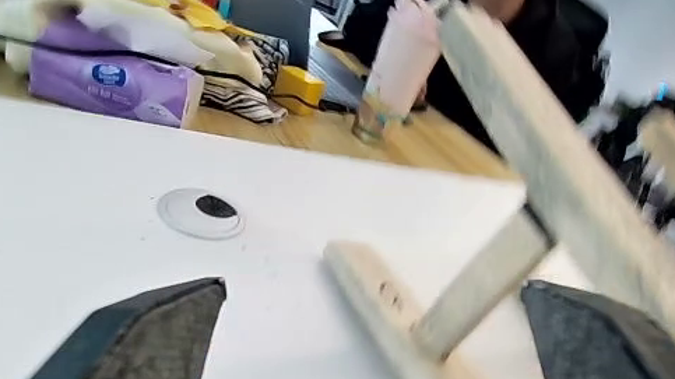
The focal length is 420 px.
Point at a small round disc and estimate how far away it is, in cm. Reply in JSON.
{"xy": [196, 211], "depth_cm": 30.3}
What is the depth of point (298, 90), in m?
0.555
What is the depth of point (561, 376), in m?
0.081
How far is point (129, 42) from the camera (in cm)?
37.3
